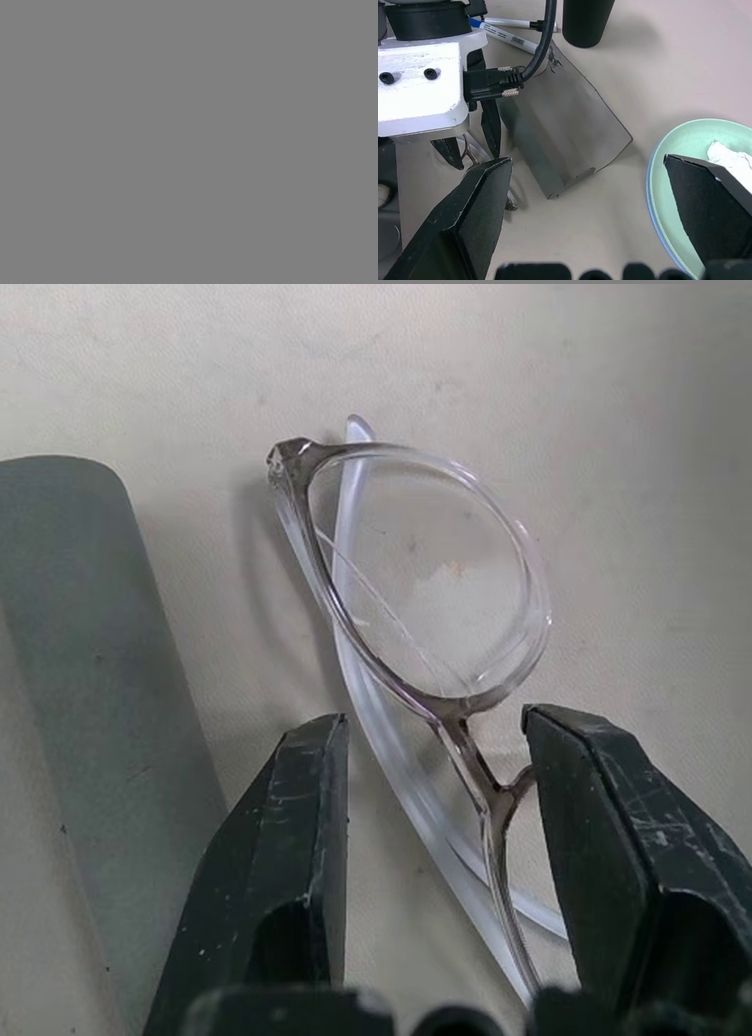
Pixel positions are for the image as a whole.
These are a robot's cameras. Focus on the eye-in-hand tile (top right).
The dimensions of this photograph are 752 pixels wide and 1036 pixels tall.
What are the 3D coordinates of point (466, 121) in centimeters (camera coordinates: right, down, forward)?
(-4.7, -0.9, 11.4)

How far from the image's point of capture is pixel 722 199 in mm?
67

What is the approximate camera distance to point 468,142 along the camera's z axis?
0.773 feet

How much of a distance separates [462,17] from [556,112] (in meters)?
0.142

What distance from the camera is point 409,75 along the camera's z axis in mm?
109

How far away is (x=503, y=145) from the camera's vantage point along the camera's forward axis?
246 mm

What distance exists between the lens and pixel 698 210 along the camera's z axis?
0.256ft

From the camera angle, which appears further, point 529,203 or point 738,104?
point 738,104

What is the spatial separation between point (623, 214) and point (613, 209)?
10 millimetres

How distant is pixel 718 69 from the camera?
0.331m

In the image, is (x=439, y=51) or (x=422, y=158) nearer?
(x=439, y=51)

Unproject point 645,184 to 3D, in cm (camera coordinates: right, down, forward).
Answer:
(8.7, 4.7, 24.3)

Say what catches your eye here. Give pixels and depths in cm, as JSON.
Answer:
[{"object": "grey case", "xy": [564, 140], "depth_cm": 25.3}]

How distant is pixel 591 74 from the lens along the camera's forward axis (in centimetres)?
30.0

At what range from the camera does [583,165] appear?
24.4cm

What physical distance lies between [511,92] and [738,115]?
1.007 feet

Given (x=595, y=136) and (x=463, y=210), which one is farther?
(x=595, y=136)

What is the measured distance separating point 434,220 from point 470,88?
87 mm
